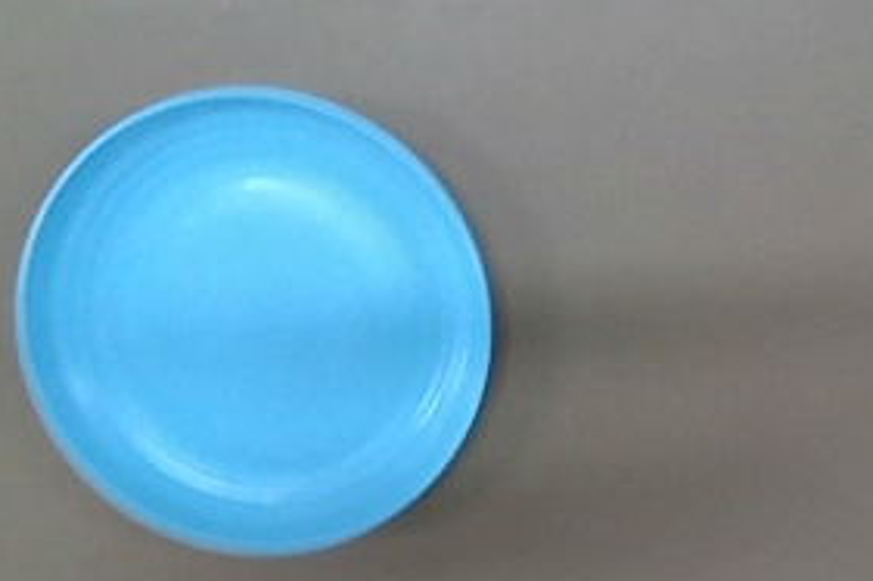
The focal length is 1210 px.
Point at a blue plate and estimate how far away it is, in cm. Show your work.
Location: (250, 278)
Endpoints: (17, 320), (489, 320)
Span in the image = 489 - 17 = 472 px
Physical span ≈ 19.7 cm
Depth = focal length × physical span / span in the image = 1210 × 19.7 / 472 = 50.5 cm
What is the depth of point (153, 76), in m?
0.500
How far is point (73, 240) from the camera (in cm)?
50.2
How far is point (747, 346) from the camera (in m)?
0.528
